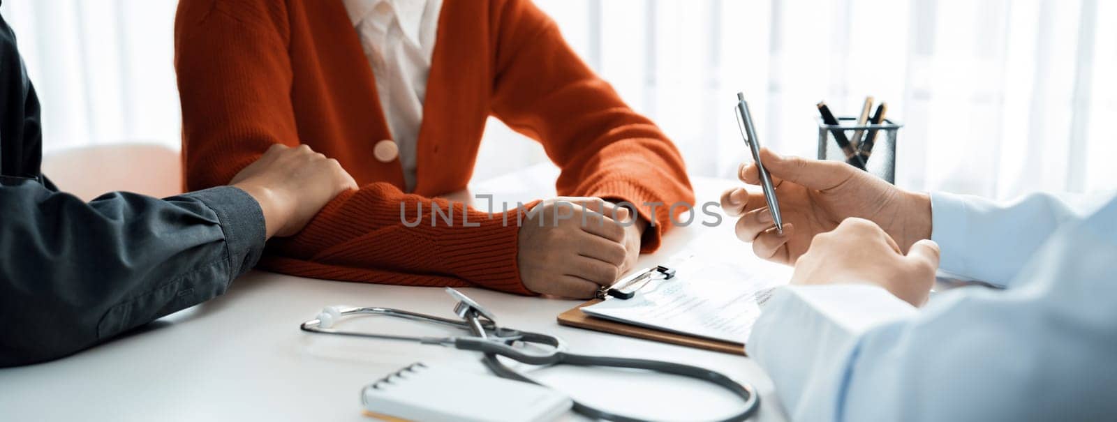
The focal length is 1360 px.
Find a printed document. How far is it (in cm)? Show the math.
Pixel: (701, 298)
Opposite edges: (584, 312), (785, 282)
Span in the image = √((785 - 584)² + (312 - 282)²) = 203 px
Real span ≈ 15.9 cm
Depth = focal length × real span / span in the image = 1360 × 15.9 / 203 = 106.5 cm
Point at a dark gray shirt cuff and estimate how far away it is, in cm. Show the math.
Pixel: (237, 224)
Opposite edges: (219, 187), (255, 265)
Span in the image = √((255 - 219)² + (265 - 187)²) = 86 px
Real span ≈ 6.9 cm
Depth = focal length × real span / span in the image = 1360 × 6.9 / 86 = 109.1 cm
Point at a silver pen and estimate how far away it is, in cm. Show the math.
Pixel: (757, 157)
Opposite edges: (737, 93), (782, 234)
Span in the image = √((782 - 737)² + (234 - 93)²) = 148 px
Real span ≈ 12.2 cm
Depth = focal length × real span / span in the image = 1360 × 12.2 / 148 = 112.1 cm
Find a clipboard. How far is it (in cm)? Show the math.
Pixel: (642, 333)
Opposite edges: (560, 315), (745, 355)
Span in the image = √((745 - 560)² + (355 - 315)²) = 189 px
Real span ≈ 14.0 cm
Depth = focal length × real span / span in the image = 1360 × 14.0 / 189 = 100.7 cm
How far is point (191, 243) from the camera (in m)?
1.024
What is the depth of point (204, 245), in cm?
104.6
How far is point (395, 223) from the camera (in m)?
1.173
